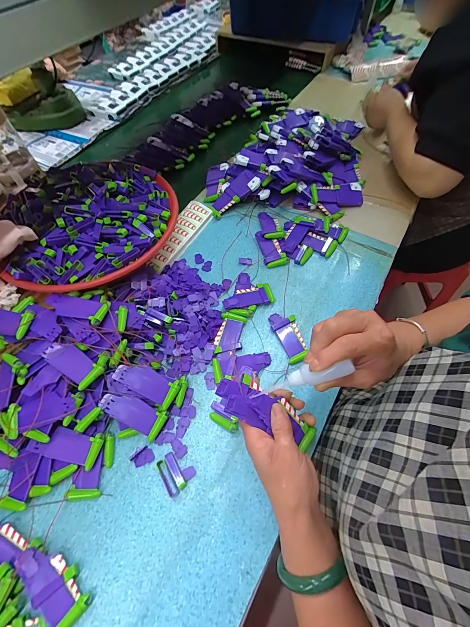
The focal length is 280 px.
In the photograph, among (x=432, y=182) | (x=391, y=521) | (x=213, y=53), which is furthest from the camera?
(x=213, y=53)

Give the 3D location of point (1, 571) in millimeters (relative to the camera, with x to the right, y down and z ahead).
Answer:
(-254, 280, 302)

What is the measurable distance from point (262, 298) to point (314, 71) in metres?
1.017

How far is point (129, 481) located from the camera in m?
0.363

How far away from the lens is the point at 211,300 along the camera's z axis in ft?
1.613

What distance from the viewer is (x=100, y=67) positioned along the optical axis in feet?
3.475

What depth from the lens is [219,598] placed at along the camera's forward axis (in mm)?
306

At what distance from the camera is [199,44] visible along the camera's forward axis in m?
1.055

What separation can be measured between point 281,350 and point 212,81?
45.79 inches

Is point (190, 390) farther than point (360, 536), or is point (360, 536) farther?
point (190, 390)

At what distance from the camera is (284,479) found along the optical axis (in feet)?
0.905

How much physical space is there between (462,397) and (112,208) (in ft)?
1.719

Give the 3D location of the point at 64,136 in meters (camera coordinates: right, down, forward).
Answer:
(-0.492, -0.511, 0.805)

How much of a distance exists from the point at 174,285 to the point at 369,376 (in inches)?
12.92

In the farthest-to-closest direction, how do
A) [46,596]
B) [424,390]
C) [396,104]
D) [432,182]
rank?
[396,104], [432,182], [46,596], [424,390]

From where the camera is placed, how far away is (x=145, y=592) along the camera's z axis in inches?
12.18

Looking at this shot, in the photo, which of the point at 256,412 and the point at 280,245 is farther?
the point at 280,245

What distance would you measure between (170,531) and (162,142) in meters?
0.821

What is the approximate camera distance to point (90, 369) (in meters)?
0.381

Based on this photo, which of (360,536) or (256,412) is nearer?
(360,536)

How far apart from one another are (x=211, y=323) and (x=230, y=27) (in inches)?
44.06

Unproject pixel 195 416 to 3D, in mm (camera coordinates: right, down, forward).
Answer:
(-56, 149, 401)

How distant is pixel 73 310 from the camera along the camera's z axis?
0.400m
